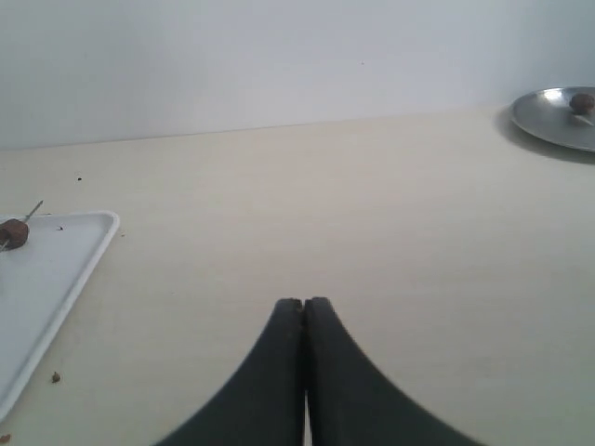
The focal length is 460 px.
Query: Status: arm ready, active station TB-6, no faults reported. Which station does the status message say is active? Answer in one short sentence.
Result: The active station is TB-6.
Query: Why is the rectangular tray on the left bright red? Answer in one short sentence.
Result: The tray on the left is actually white or pale grey, not bright red.
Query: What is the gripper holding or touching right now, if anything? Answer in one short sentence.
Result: The gripper doesn't appear to be holding or touching anything.
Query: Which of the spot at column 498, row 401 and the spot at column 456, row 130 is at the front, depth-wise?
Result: The spot at column 498, row 401
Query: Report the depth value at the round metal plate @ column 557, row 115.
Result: Roughly 60.5 centimeters
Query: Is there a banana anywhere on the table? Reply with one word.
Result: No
